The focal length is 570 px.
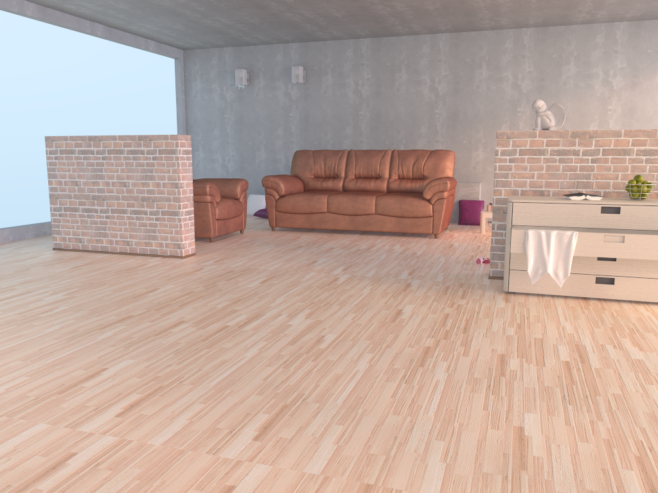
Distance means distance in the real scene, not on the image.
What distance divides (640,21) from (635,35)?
16 centimetres

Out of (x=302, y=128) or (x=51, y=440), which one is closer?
(x=51, y=440)

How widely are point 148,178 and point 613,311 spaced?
374 centimetres

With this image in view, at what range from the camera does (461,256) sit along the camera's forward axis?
5.07m

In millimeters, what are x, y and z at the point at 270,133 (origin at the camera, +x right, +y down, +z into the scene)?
(-869, -1677, 8424)

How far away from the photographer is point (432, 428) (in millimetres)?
1867

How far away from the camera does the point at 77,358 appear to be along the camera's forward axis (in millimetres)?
2504

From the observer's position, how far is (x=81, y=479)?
1.57 m

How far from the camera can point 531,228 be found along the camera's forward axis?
370cm

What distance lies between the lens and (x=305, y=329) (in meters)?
2.93

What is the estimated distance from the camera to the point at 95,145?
5.06 meters

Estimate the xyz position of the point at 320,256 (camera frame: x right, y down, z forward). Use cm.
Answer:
(-7, 9, 506)

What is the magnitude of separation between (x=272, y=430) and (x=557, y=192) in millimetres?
2876

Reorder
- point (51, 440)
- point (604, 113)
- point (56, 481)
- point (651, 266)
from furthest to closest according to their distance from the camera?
point (604, 113) → point (651, 266) → point (51, 440) → point (56, 481)

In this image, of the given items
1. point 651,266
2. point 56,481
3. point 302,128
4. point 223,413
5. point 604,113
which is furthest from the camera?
point 302,128

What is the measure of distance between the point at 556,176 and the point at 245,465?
10.2 ft

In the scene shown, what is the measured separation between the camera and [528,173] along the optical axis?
3957 mm

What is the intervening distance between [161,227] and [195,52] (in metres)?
4.61

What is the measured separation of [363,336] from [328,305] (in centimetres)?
62

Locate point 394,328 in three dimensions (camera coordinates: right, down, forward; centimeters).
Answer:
(34, 42, 295)

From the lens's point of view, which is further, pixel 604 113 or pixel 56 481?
pixel 604 113

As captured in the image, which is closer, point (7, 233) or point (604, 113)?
point (7, 233)

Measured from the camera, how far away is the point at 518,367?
7.90ft
